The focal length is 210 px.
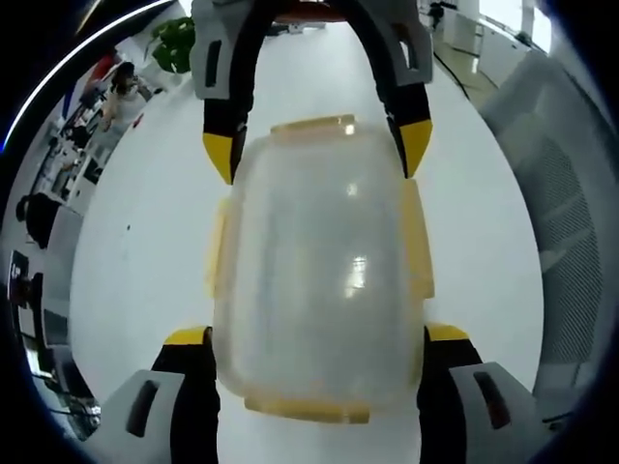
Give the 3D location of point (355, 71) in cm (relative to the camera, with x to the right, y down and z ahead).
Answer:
(7.0, -28.1, 27.1)

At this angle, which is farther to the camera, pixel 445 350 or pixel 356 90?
pixel 356 90

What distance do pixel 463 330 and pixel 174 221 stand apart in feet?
1.10

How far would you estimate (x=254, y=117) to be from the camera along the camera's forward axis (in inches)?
10.45

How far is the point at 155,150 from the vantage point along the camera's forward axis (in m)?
0.33

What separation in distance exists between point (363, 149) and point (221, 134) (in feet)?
0.42

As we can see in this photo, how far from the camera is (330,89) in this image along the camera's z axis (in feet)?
0.84

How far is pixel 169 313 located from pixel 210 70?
23.5 centimetres

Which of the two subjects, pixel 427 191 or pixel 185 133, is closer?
pixel 427 191

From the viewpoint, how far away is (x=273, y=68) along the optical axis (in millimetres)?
337

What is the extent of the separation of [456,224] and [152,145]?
0.59 m

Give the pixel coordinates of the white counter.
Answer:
[135, 279]

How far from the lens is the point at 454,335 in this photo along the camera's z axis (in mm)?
75

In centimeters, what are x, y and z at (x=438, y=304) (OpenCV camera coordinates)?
(9.9, 5.8, 13.5)

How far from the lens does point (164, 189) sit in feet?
0.84

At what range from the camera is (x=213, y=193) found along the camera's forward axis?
0.22 metres

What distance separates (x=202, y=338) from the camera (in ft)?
0.26

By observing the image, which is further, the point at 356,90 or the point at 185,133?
the point at 185,133
